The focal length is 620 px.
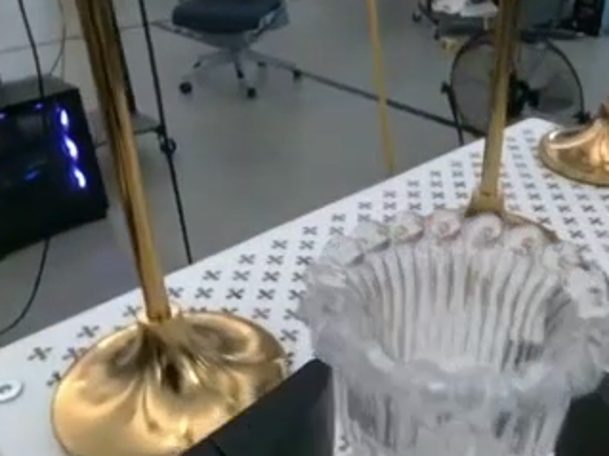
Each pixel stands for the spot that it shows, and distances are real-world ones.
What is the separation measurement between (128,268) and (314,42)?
8.652 ft

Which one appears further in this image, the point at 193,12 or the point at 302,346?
the point at 193,12

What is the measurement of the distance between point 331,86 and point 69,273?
1.98m

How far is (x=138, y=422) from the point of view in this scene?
0.16m

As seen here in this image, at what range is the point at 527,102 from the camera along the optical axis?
2302 millimetres

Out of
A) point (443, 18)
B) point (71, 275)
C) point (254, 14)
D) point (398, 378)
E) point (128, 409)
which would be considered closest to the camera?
point (398, 378)

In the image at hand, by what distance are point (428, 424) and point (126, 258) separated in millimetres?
2178

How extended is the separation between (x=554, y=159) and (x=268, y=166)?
2443 mm

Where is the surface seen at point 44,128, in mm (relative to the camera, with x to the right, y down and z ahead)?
(-857, -327, 2200)

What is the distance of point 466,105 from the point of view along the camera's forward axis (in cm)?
246.2

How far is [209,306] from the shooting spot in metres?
0.22

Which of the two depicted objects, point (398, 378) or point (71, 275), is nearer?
point (398, 378)

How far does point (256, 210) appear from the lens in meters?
2.39

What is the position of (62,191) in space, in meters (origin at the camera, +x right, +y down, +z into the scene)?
(-0.846, -0.123, 2.306)

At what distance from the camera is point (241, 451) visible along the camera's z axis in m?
0.07

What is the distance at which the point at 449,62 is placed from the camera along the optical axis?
3.76 m

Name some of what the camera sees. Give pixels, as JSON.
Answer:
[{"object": "clear glass holder", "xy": [459, 395]}]

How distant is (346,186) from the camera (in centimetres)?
251.4
